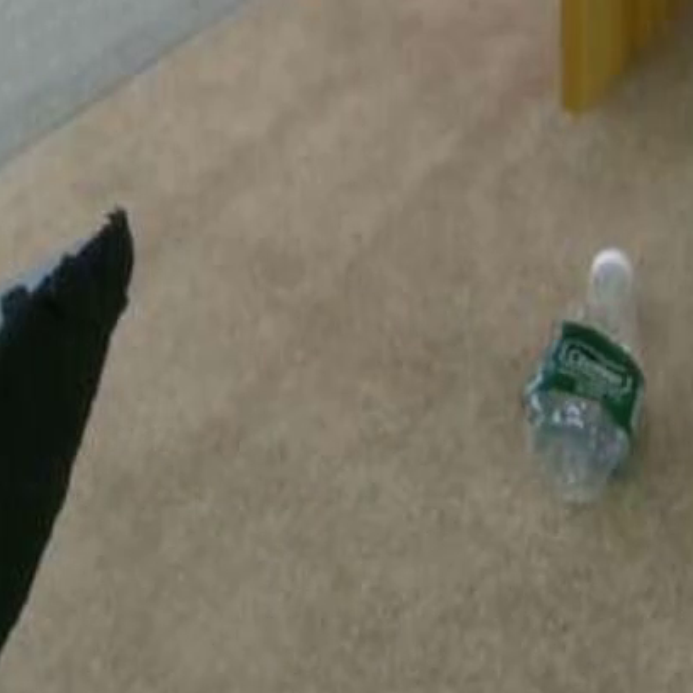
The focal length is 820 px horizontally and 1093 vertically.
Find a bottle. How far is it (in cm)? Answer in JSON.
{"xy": [585, 406], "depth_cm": 49.7}
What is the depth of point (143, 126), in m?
0.978
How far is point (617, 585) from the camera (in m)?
0.463
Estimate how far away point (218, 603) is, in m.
0.495
